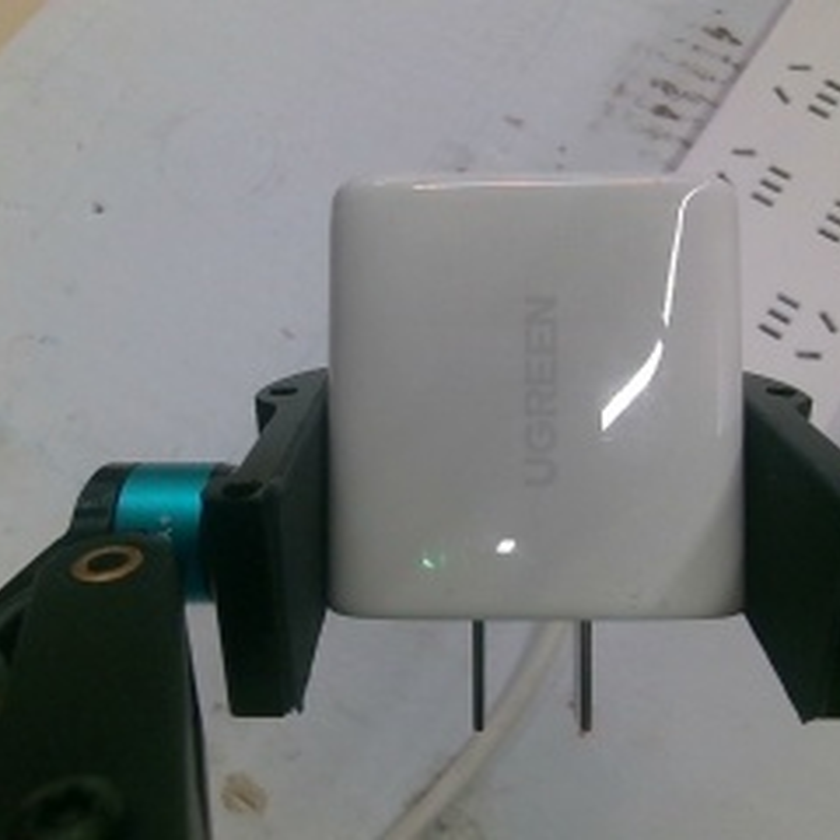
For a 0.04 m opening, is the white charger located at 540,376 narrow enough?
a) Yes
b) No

b)

